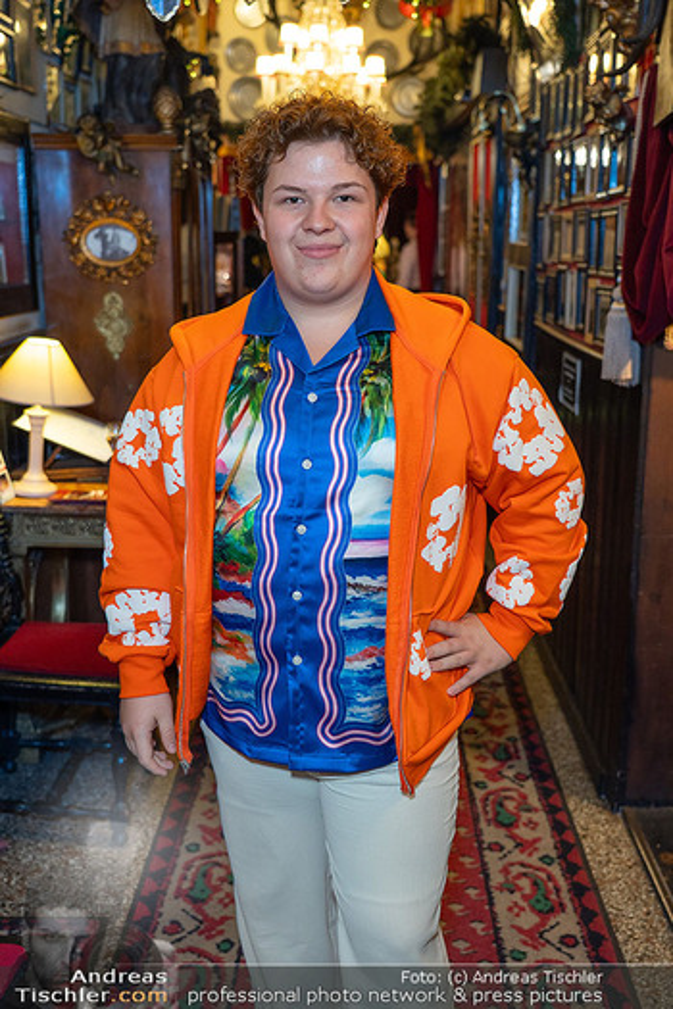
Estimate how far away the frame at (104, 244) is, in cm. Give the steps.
Edges: (65, 238), (156, 238)
Real size ≈ 32.3 cm
Apparent size = 156 - 65 = 91 px
Focal length ≈ 1120 px
Depth = focal length · real size / apparent size = 1120 · 32.3 / 91 = 397.5 cm
